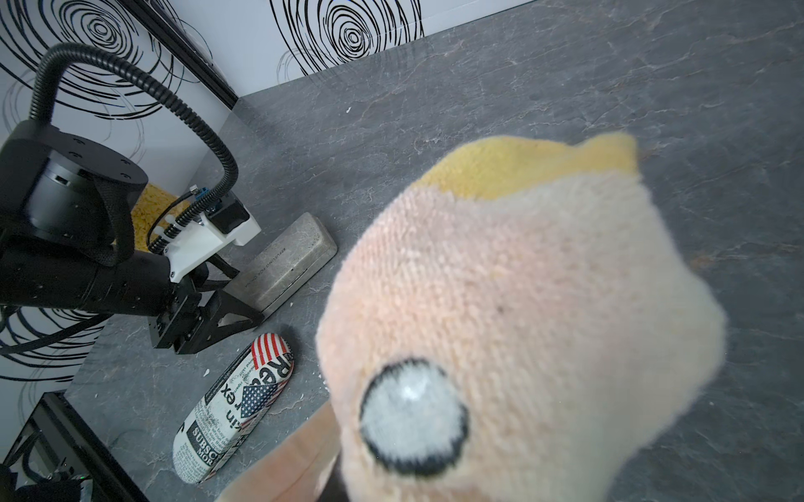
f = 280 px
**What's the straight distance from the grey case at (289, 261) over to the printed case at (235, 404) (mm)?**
151 mm

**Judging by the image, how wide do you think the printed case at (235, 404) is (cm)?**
6.3 cm

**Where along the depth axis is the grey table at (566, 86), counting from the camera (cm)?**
31.6 cm

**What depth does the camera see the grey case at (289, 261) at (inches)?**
13.5 in

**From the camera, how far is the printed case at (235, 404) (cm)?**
29.2 cm

